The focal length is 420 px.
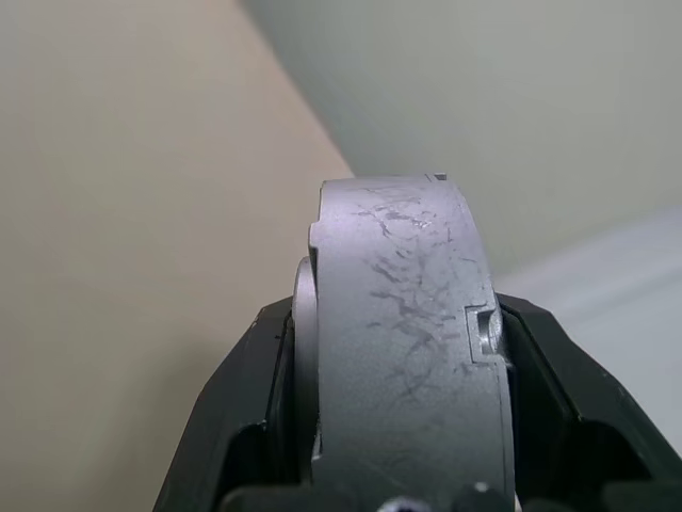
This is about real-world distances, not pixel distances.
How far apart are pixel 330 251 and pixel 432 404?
3.1 cm

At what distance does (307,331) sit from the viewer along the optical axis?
79 millimetres

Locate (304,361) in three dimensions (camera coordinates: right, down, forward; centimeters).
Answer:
(-0.7, 1.9, 7.7)

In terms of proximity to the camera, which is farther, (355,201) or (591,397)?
(355,201)

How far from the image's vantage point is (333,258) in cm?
7.6

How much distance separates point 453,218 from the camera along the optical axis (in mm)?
83

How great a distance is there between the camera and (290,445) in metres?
0.072

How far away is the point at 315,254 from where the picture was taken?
7.8 cm

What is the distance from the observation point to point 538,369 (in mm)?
68

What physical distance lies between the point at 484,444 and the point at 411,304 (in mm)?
23

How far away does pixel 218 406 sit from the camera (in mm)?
65

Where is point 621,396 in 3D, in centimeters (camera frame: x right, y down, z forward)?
(4.3, 2.1, 6.4)

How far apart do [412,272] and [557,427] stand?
3.3 cm

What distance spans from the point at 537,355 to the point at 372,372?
0.095 feet

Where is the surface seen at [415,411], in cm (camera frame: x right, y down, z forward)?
(1.1, 2.3, 6.3)

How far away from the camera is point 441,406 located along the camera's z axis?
63 mm

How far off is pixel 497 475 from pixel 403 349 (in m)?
0.022

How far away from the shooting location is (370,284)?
0.073m

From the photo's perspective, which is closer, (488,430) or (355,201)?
(488,430)
